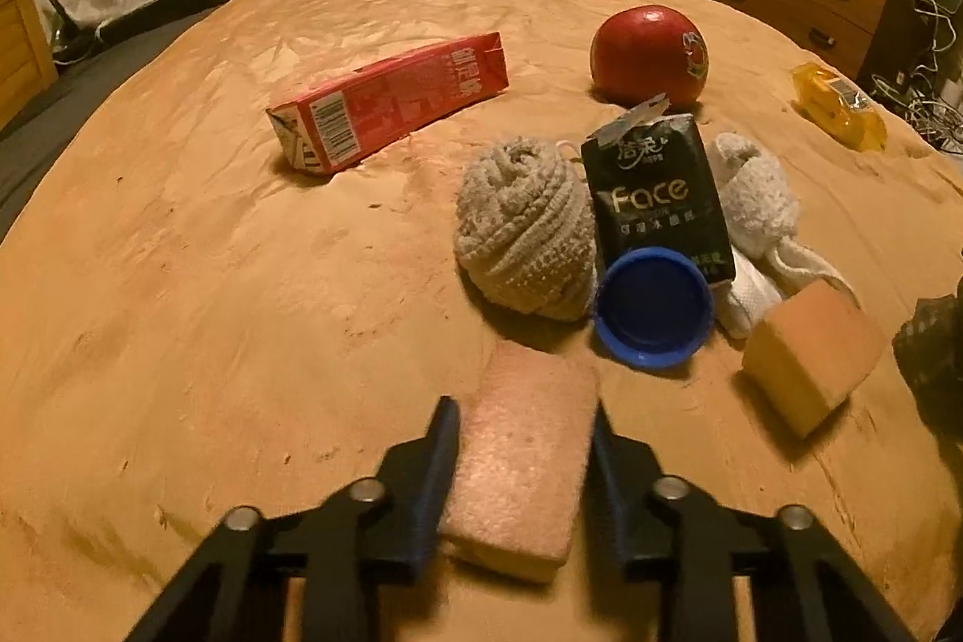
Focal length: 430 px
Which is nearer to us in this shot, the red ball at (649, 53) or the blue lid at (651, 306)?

the blue lid

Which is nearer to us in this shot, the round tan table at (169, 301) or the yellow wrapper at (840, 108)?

the round tan table

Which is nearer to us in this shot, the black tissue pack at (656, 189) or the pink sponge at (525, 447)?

the pink sponge

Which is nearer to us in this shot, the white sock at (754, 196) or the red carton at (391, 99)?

the white sock

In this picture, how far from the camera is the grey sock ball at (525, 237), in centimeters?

about 12.0 cm

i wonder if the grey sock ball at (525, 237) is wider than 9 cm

no

